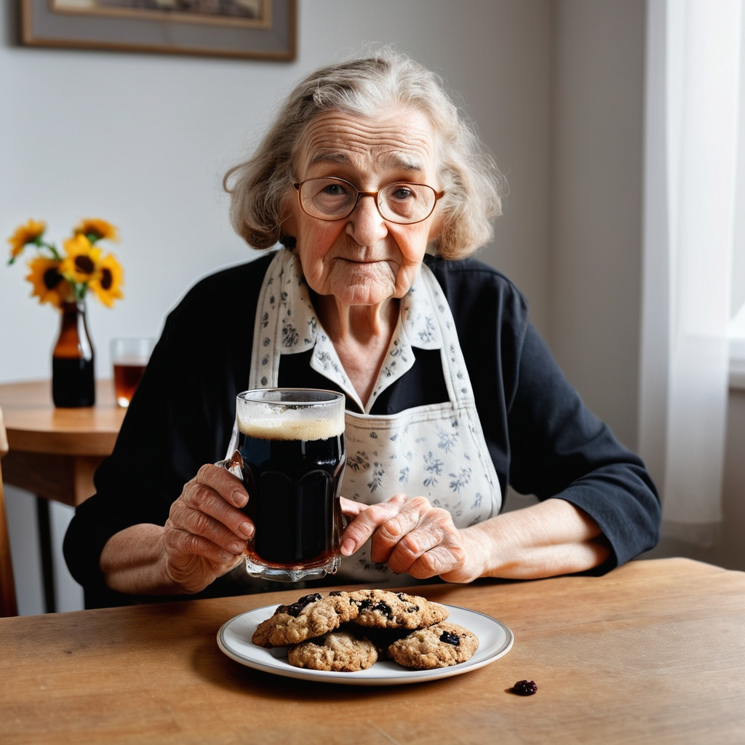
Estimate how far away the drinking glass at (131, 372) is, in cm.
231.1
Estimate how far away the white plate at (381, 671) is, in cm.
87.5
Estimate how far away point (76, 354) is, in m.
2.330
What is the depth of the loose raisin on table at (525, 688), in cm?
83.0
